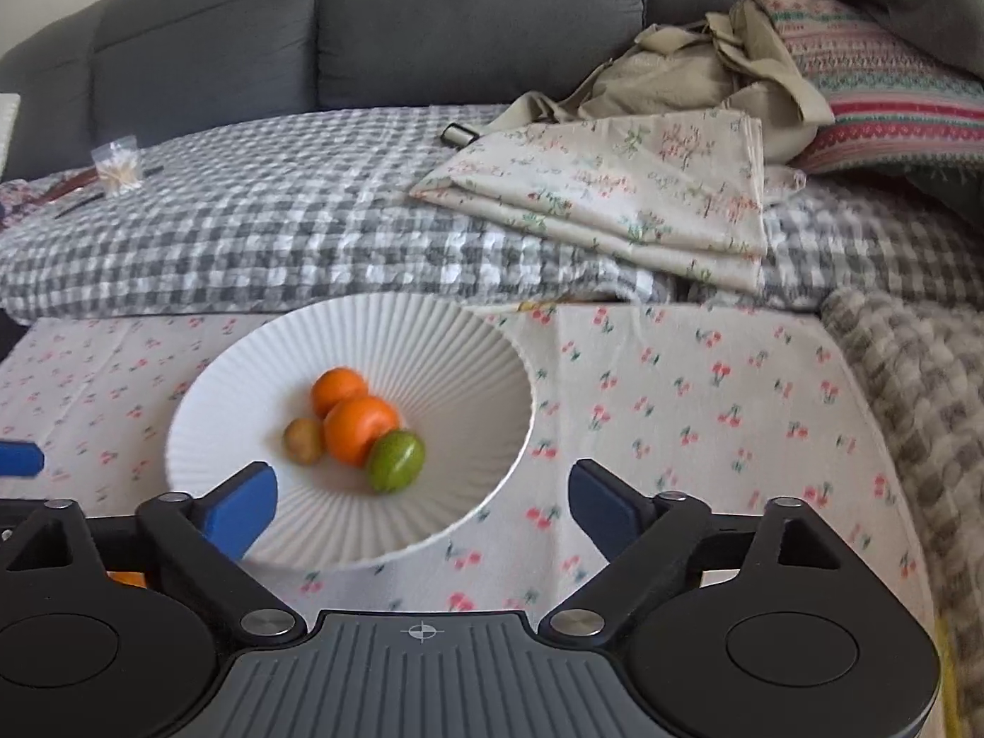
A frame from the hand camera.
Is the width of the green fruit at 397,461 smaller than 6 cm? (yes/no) Yes
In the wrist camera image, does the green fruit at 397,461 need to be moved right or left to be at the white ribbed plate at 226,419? Left
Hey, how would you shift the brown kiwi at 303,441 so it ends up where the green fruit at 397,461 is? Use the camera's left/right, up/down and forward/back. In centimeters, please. Right by 5.5 cm, down by 0.3 cm, back by 3.4 cm
